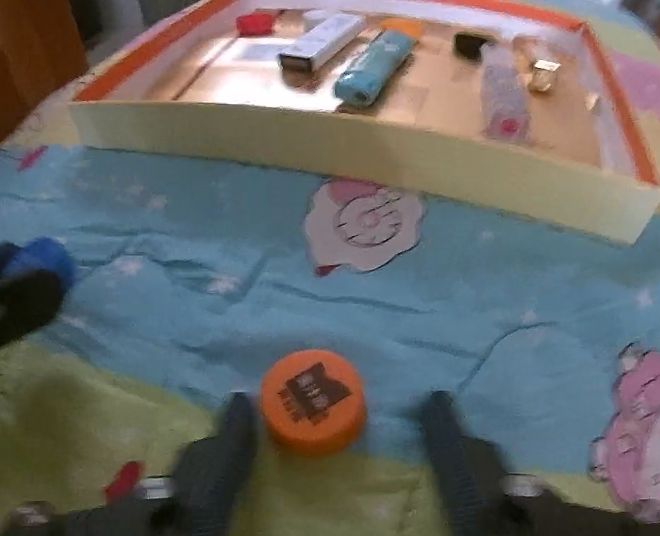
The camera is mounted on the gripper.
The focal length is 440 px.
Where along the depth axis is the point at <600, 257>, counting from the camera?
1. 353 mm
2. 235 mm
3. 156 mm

3. 156 mm

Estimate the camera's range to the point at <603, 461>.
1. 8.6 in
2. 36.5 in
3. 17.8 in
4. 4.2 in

4. 4.2 in

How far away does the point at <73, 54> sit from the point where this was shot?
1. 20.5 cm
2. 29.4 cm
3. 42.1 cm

2. 29.4 cm

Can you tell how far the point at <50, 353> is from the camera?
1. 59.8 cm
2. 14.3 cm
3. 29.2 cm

2. 14.3 cm

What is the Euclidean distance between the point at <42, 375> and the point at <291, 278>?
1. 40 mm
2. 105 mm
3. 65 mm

2. 105 mm

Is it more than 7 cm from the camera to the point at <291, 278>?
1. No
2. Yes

2. Yes

